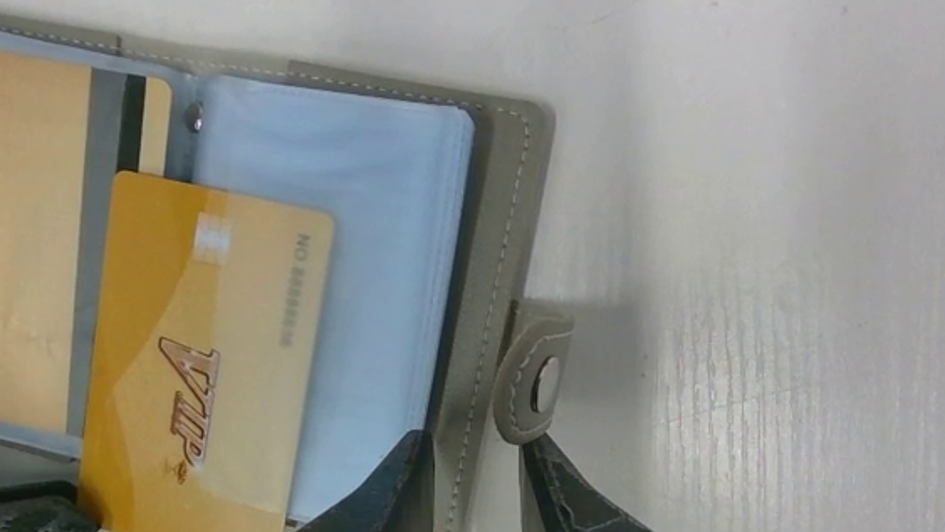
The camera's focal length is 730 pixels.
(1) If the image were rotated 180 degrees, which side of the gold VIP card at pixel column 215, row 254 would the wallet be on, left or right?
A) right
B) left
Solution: B) left
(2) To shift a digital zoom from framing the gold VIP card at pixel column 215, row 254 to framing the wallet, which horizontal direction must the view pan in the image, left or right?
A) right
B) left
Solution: A) right
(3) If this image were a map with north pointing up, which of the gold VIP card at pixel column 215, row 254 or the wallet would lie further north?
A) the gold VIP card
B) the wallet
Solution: B) the wallet
